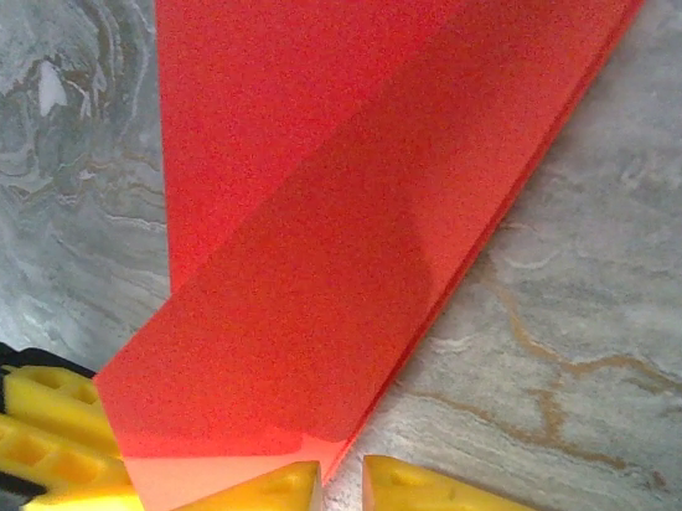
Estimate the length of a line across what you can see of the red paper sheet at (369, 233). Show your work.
Real size ≈ 4.2 cm
Endpoints: (299, 168), (443, 303)
Size in the image = √((443 − 299)² + (303 − 168)²) = 197 px
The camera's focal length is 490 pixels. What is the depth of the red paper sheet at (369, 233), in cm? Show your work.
Distance = focal length × real size ÷ size in the image = 490 × 4.2 ÷ 197 = 10.4 cm
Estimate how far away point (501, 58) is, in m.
0.077
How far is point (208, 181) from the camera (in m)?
0.125
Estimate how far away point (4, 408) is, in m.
0.138
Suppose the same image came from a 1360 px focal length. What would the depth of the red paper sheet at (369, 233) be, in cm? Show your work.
Distance = focal length × real size ÷ size in the image = 1360 × 4.2 ÷ 197 = 29.0 cm
